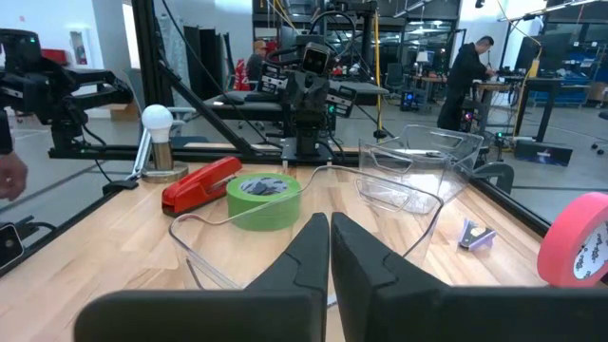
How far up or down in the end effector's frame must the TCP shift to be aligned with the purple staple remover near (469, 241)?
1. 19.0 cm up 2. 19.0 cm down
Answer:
2.
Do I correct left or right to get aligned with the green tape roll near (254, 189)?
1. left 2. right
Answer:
1.
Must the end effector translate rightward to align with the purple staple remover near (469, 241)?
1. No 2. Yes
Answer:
2.
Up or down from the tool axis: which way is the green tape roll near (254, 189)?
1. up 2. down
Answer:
2.
